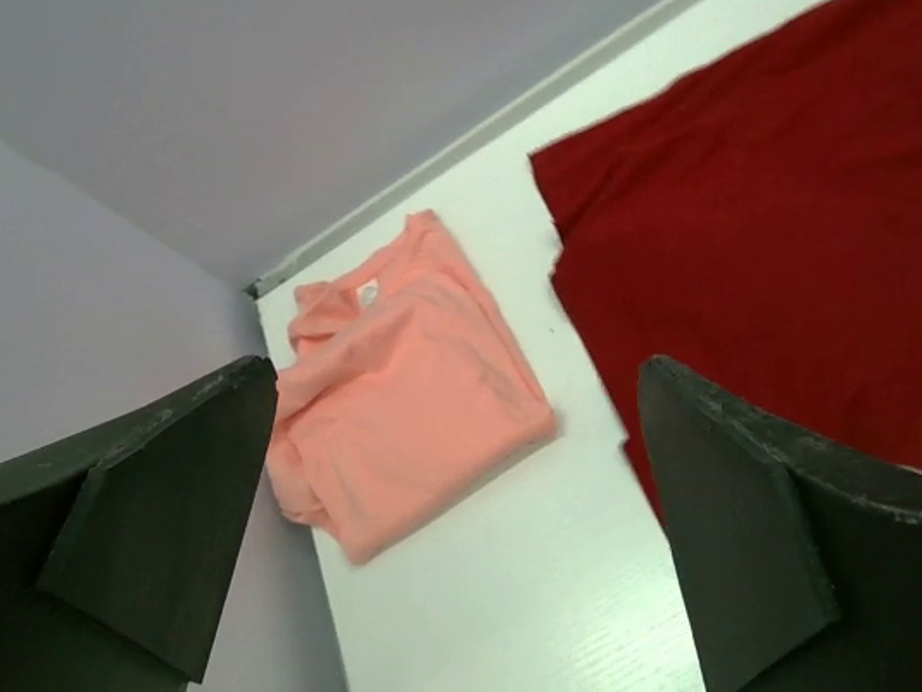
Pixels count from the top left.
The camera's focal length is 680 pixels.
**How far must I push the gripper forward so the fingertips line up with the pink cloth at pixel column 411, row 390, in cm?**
The along-axis distance from the fingertips to the pink cloth at pixel column 411, row 390 works out to 21.6 centimetres.

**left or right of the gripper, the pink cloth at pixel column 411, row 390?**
With respect to the fingers, the pink cloth at pixel column 411, row 390 is located on the left.

